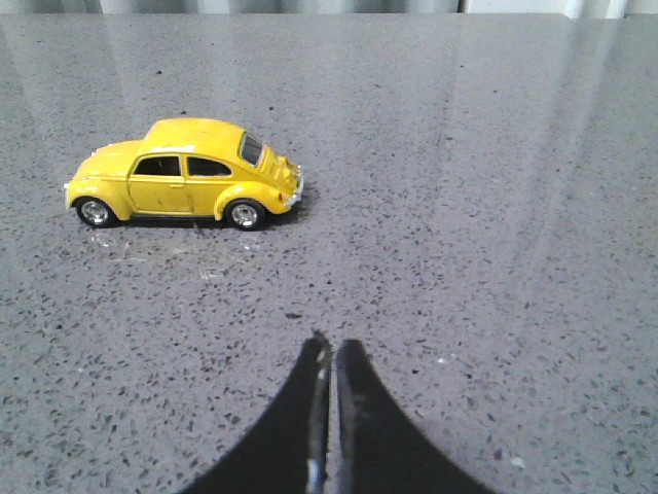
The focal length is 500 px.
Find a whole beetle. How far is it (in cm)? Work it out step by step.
Location: (185, 185)
Endpoints: (76, 171), (303, 175)
Size in the image = √((303 − 76)² + (175 − 171)²) = 227 px
Physical size ≈ 10.7 cm
Distance = focal length × physical size ÷ size in the image = 500 × 10.7 ÷ 227 = 23.6 cm
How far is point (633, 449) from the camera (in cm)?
14.9
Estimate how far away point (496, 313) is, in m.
0.194
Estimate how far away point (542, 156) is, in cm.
30.1
